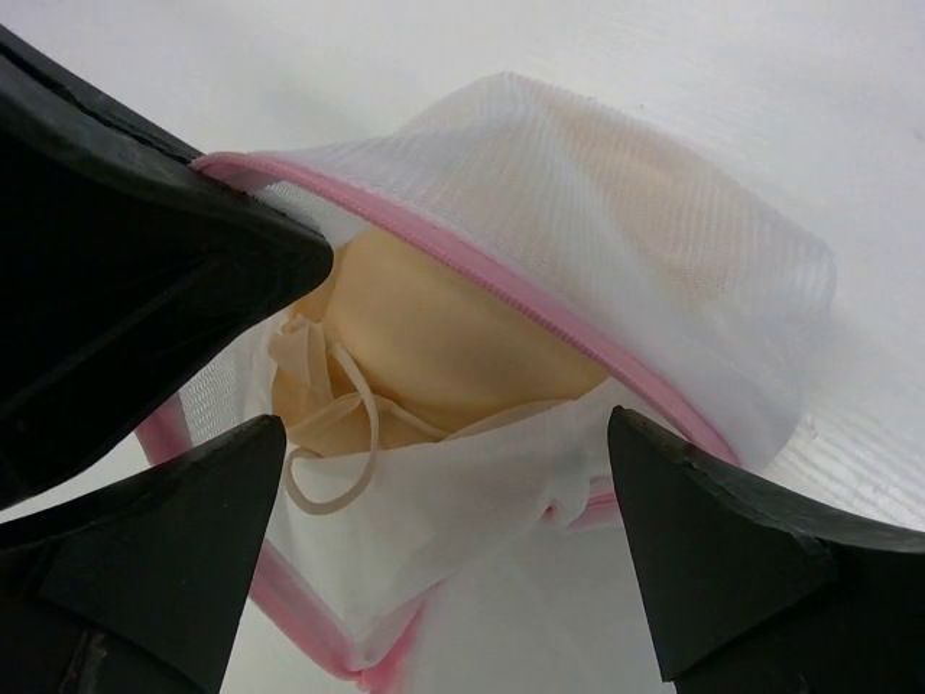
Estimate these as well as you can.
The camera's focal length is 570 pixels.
Distance from the jaw tips to the beige bra @ (x=434, y=333) along the approach axis? Round it.
2 inches

